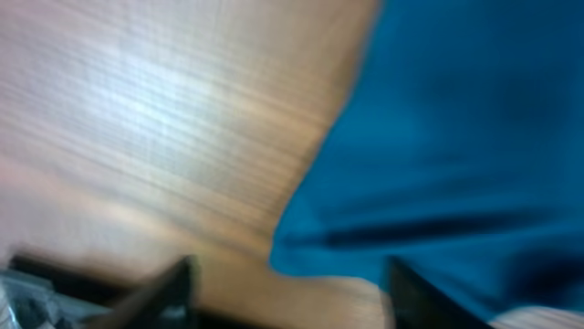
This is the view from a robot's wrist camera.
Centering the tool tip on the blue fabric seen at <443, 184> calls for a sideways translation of 0.081 m right.
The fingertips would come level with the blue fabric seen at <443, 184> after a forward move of 0.067 m.
